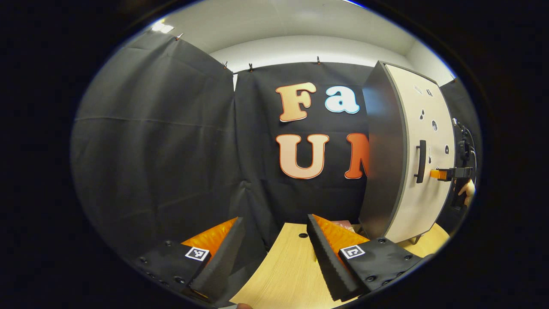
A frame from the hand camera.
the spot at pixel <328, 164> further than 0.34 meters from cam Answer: Yes
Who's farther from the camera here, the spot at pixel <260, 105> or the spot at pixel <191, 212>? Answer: The more distant is the spot at pixel <260, 105>.
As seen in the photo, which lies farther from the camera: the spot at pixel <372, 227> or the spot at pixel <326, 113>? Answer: I think the spot at pixel <326, 113>.
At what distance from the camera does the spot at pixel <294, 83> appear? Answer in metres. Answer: I'd estimate 0.856 meters.
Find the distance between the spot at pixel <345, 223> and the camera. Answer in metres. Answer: About 0.579 meters.
